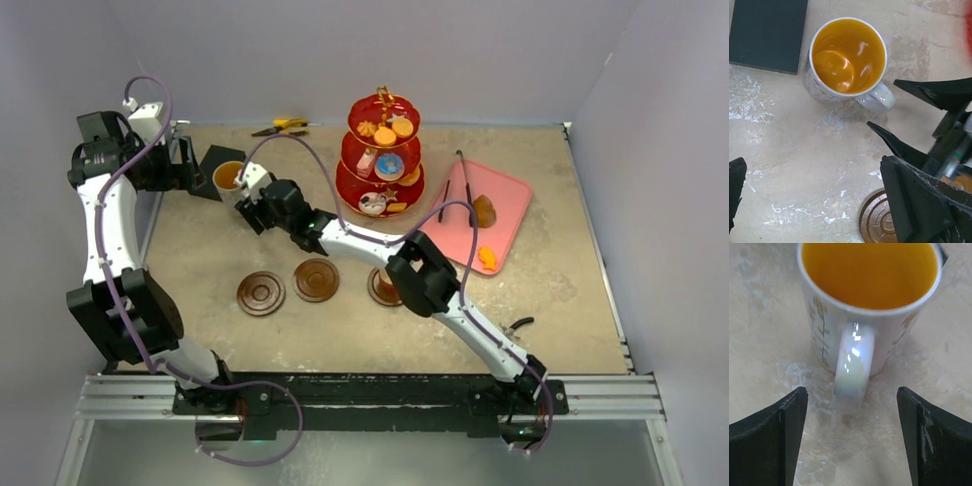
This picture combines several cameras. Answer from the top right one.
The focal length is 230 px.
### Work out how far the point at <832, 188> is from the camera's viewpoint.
I'd say 36.9 cm.

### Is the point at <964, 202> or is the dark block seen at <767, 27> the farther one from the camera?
It's the dark block seen at <767, 27>.

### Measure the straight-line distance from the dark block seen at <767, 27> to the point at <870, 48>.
Somewhere around 15.2 cm.

